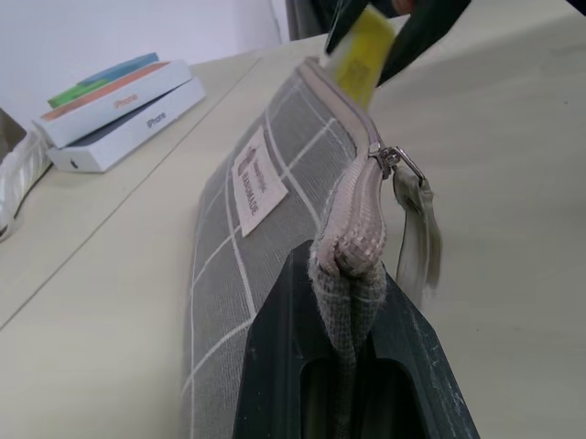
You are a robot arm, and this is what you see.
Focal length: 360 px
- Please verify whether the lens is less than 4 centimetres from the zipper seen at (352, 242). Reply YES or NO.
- NO.
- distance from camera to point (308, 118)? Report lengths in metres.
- 0.150 metres.
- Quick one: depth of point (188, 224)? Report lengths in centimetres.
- 24.0 centimetres.
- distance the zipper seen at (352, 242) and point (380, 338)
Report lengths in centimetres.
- 1.7 centimetres.
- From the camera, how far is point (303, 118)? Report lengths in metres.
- 0.153 metres.
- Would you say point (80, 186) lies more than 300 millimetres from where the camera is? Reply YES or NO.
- YES.
